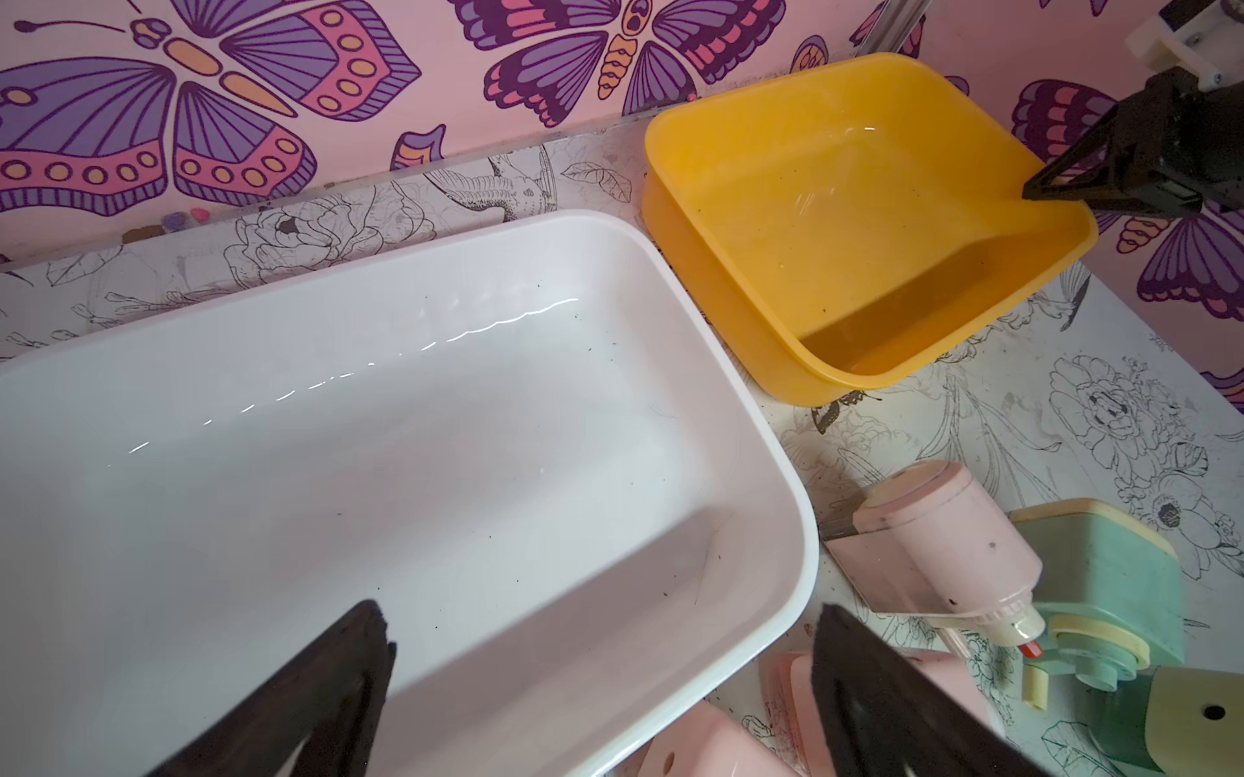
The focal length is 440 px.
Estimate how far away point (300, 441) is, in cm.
25.4
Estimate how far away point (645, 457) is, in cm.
28.5
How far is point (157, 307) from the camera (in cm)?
27.5
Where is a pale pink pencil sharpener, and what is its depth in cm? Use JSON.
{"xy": [939, 559], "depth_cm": 20.6}
